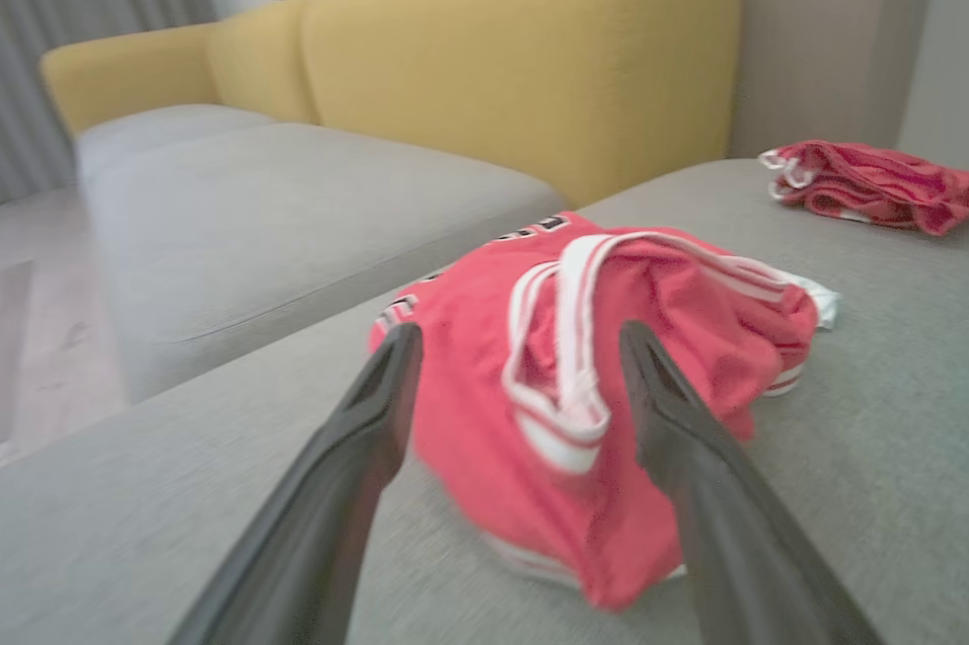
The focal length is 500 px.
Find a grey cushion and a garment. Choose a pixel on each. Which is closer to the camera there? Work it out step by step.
Grey cushion: pixel (959, 451), depth ≈ 21.0 cm
Garment: pixel (860, 182), depth ≈ 37.9 cm
Compare the depths: 21.0 < 37.9
Closer to the camera: grey cushion
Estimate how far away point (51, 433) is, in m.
0.88
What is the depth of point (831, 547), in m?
0.18
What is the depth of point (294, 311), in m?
0.49
